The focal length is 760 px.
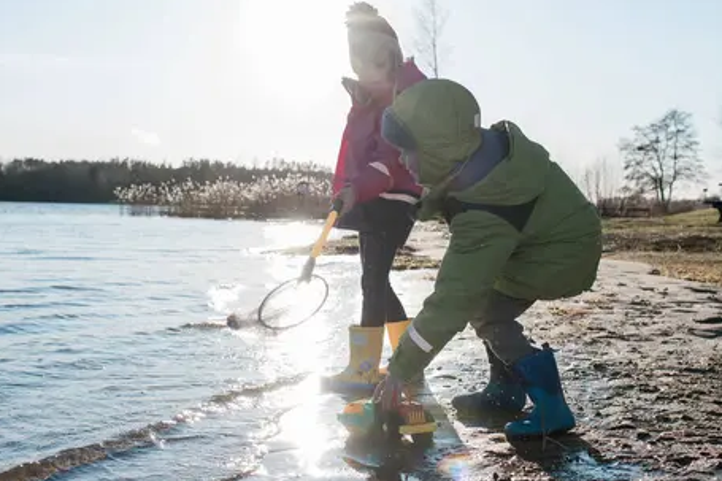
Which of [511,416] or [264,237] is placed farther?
[264,237]

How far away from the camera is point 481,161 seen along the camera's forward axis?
2975 millimetres

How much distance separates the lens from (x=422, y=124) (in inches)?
116

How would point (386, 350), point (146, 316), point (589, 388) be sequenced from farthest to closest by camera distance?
point (146, 316) > point (386, 350) > point (589, 388)

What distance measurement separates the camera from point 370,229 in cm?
417

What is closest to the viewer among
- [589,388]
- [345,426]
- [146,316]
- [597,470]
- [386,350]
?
[597,470]

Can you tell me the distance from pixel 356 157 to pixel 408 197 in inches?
14.6

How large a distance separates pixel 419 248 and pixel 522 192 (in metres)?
13.1

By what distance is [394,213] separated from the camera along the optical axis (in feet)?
13.6

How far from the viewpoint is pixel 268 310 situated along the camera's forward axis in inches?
259

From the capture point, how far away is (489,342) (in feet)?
11.1

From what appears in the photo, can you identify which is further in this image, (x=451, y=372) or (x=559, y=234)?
(x=451, y=372)

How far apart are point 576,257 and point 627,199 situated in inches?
2044

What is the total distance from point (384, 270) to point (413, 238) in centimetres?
1664

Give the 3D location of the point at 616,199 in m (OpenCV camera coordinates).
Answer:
(17.45, -2.82, 51.71)

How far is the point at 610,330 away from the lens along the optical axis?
554 cm

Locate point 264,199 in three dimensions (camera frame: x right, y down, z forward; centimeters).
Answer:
(-514, -220, 4036)

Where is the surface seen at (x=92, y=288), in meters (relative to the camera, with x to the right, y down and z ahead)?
(-3.15, 0.56, 8.97)

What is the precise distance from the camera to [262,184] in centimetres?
4130

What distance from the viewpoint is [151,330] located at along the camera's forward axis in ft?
19.4

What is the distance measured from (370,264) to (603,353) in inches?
66.3

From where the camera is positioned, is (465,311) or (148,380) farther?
(148,380)

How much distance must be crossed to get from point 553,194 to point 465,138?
447 mm
